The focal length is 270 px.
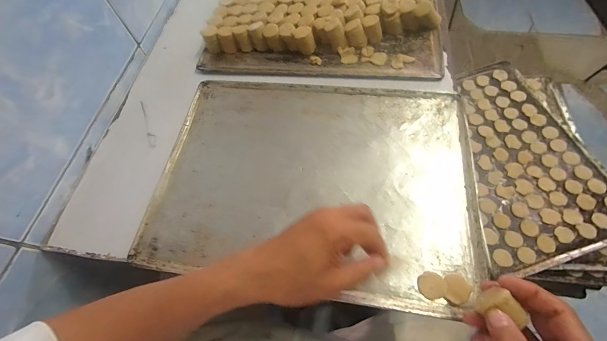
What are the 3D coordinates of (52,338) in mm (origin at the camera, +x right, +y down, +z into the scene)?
(-235, 157, 251)

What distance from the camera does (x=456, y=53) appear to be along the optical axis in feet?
5.83

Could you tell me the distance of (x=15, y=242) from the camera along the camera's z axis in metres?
0.36

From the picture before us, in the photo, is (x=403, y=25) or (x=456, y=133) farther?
(x=403, y=25)

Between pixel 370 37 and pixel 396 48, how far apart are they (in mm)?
54

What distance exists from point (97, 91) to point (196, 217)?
0.974 feet

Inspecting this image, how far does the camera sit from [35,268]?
38.8cm

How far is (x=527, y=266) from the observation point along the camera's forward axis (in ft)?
1.60

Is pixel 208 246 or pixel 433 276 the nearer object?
pixel 433 276

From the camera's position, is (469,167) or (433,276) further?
(469,167)

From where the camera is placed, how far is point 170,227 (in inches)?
14.94

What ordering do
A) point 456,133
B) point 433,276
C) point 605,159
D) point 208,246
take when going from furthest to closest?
1. point 605,159
2. point 456,133
3. point 208,246
4. point 433,276

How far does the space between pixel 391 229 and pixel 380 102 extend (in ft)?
0.69

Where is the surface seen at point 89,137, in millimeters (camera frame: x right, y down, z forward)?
(-366, -57, 458)

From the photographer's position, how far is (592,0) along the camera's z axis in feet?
5.95

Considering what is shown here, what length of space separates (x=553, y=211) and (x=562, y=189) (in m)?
0.06

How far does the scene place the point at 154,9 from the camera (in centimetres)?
60.4

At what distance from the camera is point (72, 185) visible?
431 millimetres

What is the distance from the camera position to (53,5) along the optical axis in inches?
15.39

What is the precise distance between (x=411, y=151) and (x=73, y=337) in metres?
0.46

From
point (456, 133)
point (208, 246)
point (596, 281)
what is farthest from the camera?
point (596, 281)

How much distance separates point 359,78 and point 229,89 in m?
0.23

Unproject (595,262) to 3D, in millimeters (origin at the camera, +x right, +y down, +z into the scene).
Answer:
(528, 166, 484)
